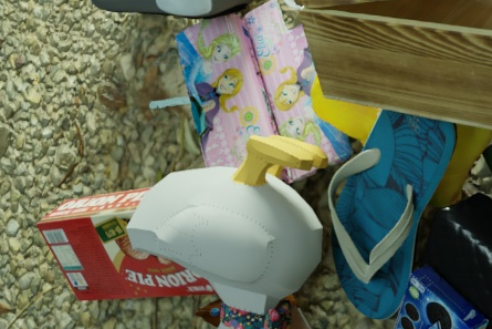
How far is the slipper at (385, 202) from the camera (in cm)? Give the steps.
Edge pixels: (431, 118), (362, 314)
True span parallel to the image plane: about 19.9 cm
Apparent span = sqrt((431 - 362)^2 + (314 - 118)^2) = 208 px
Focal length: about 1010 px
Distance = focal length * true span / apparent span = 1010 * 19.9 / 208 = 96.6 cm
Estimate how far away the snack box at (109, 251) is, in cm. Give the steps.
Edge pixels: (36, 225), (213, 293)
True span parallel to the image plane: about 21.6 cm
Apparent span = sqrt((213 - 36)^2 + (293 - 225)^2) = 190 px
Distance = focal length * true span / apparent span = 1010 * 21.6 / 190 = 114.8 cm
